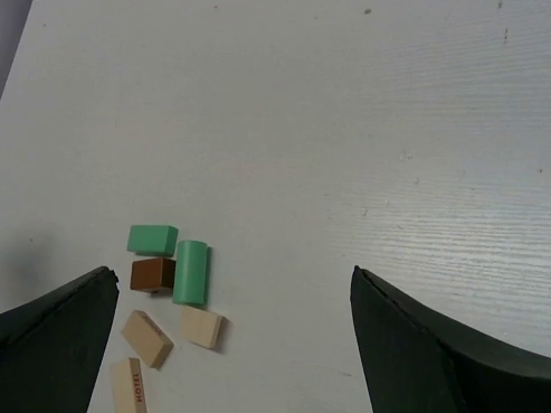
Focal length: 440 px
> How far back from the lens is the surface at column 227, row 277?
41.5 cm
> Check whether the surface at column 103, row 249 lies at a greater depth than the brown block @ column 152, row 274. (Y/N)
Y
> Is it the case that the surface at column 400, row 72 is closer to the camera than the surface at column 417, row 352? (Y/N)
N
> Estimate depth: the surface at column 202, row 0.
56.0 cm
> Need depth of the surface at column 373, row 17 from the camera.
41.7 cm
> Find the distance between the surface at column 196, row 204 and the camera.
46.3 cm
